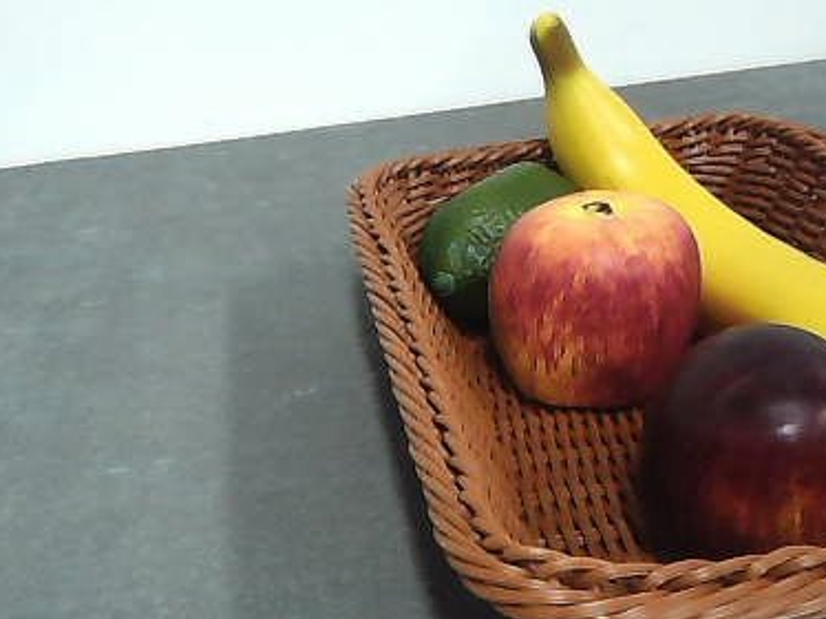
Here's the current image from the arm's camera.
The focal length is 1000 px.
Q1. If the photo were rotated 360 degrees, which side would the red apple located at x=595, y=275 end up on, right or left?
A1. right

Q2. If I put my fingers on the right side of the red apple, from the camera's view, are they between the red apple and the green fruit located at x=467, y=226?
A2. no

Q3. Were the wrist camera rolled upside down about its lens axis, would the banana show up to the left or right of the green fruit located at x=467, y=226?
A3. left

Q4. If a pan meant to centre the banana went the wrong way, which edge of the view would the banana drift toward, right or left?
A4. right

